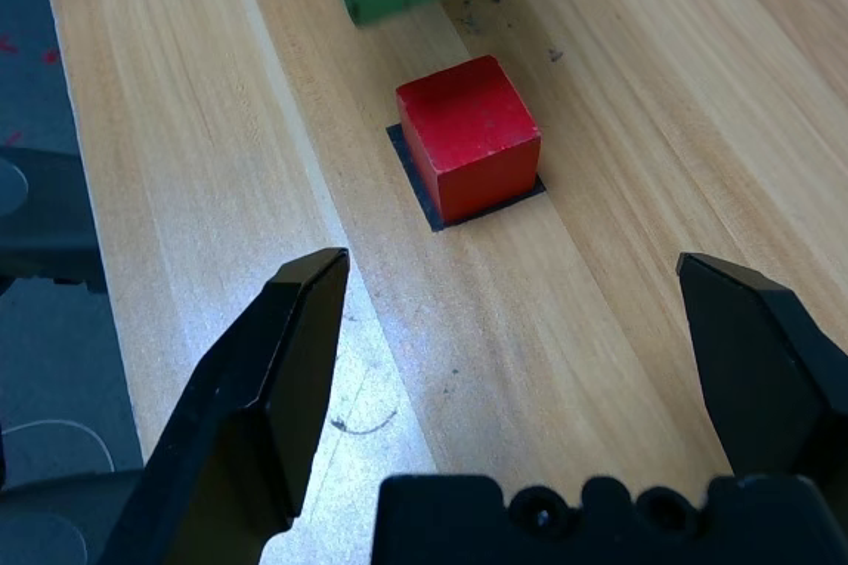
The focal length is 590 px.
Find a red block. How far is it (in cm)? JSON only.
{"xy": [470, 132], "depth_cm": 20.4}
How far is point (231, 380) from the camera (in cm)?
8.2
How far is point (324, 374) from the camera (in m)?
0.108
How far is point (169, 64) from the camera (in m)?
0.268
